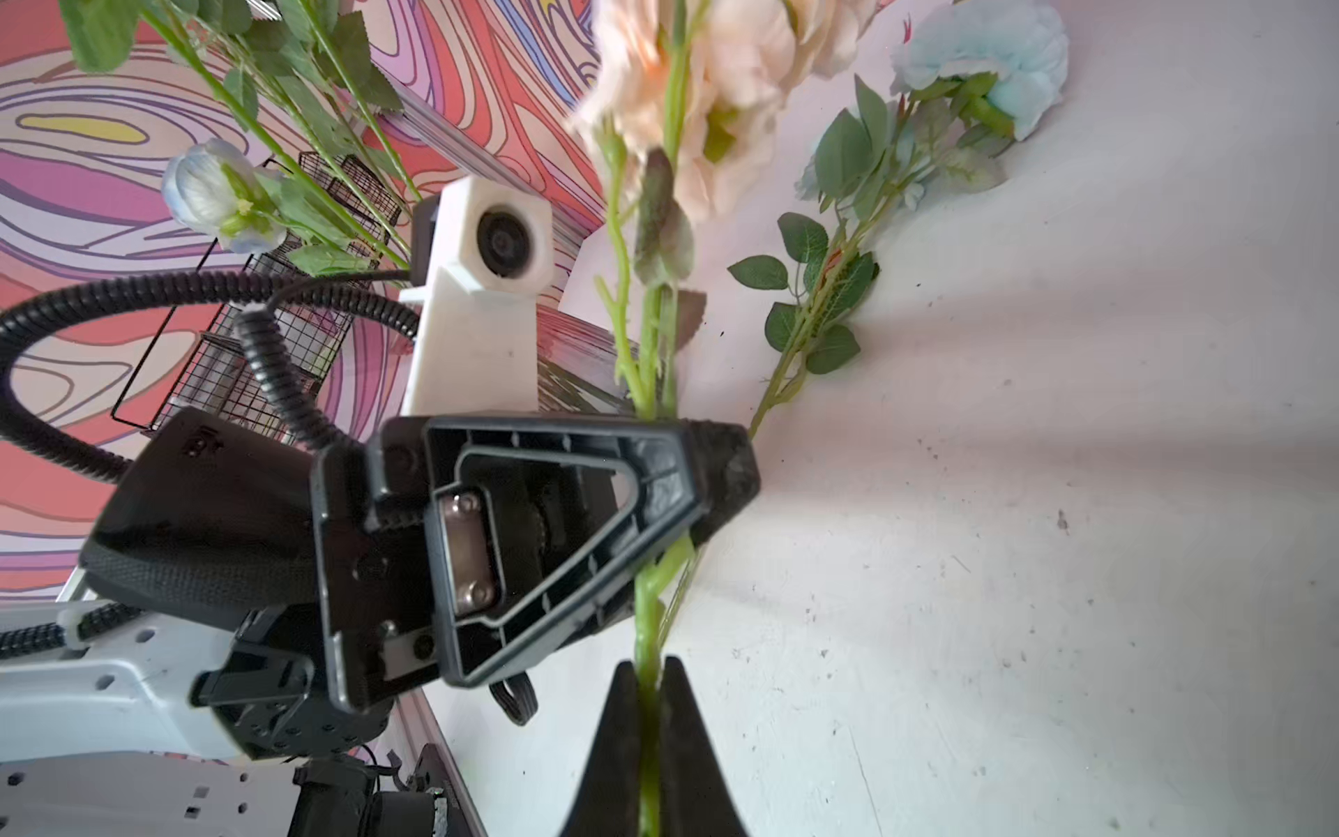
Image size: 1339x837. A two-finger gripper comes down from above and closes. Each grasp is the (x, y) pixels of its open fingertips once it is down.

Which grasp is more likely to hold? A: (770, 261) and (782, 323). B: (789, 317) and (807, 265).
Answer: A

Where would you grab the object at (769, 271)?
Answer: [[743, 292], [815, 284]]

